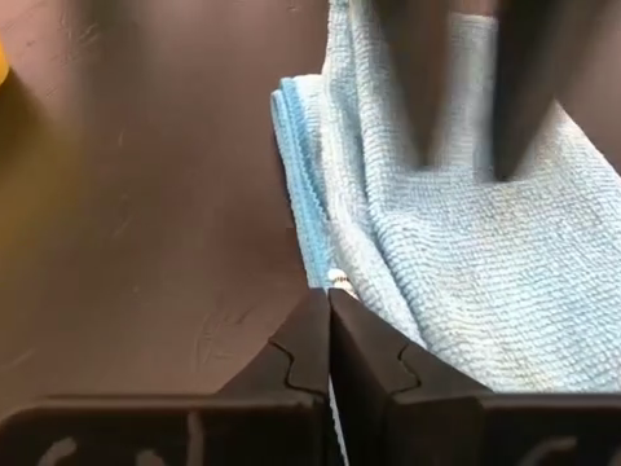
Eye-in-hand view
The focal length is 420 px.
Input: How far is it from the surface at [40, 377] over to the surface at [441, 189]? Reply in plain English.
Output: From the surface at [40, 377] to the surface at [441, 189] it is 13.4 centimetres.
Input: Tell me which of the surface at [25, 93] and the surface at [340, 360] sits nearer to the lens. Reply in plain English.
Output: Measured from the camera, the closer of the surface at [25, 93] and the surface at [340, 360] is the surface at [340, 360].
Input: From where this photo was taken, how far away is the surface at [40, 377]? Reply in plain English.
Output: The scene depth at the surface at [40, 377] is 10.9 centimetres.
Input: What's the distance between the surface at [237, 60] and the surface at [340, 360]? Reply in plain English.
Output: The surface at [237, 60] and the surface at [340, 360] sit about 15.5 centimetres from each other.
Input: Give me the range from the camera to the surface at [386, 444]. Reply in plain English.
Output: In this image, the depth of the surface at [386, 444] is roughly 6.2 centimetres.
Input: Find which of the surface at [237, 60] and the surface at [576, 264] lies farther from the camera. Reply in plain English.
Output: Comparing the surface at [237, 60] with the surface at [576, 264], the object at greater depth is the surface at [237, 60].
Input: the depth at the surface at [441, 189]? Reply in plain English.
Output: Measured from the camera, the surface at [441, 189] is 14.4 centimetres away.
